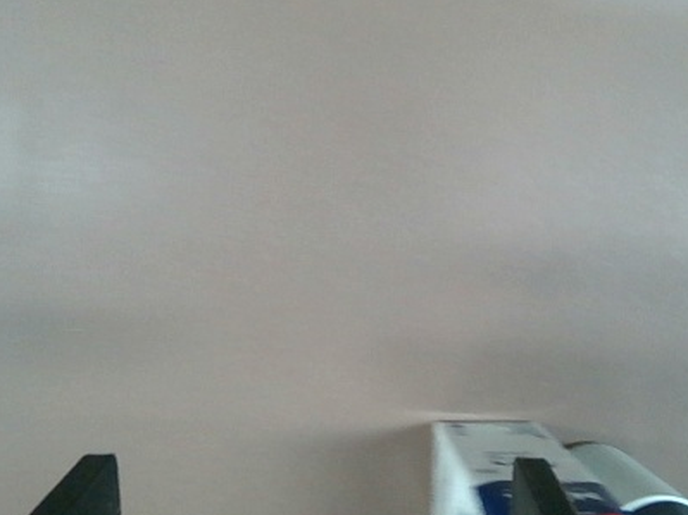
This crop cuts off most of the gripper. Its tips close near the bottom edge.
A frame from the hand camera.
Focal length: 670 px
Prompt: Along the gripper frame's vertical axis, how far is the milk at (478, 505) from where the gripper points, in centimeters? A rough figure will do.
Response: You'd move 10cm down.

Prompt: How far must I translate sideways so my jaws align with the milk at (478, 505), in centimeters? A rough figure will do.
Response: Estimate: 8cm to the right.

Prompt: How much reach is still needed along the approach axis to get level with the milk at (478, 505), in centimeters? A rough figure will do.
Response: The milk at (478, 505): 19cm.

